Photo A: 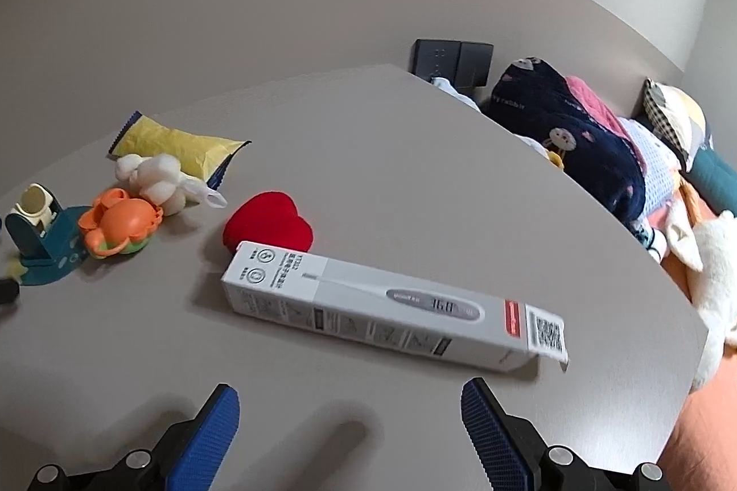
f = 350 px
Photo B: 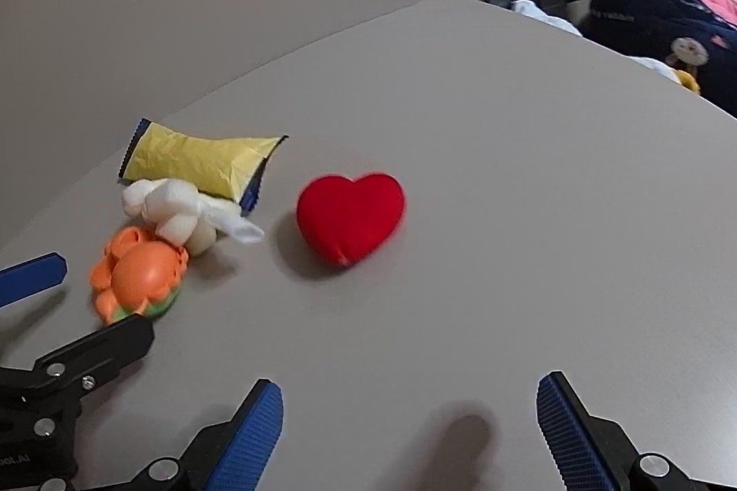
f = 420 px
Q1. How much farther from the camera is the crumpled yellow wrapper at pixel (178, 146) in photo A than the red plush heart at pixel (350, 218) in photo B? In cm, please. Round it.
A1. 5 centimeters.

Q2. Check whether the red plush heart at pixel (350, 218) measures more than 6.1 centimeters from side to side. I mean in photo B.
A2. No.

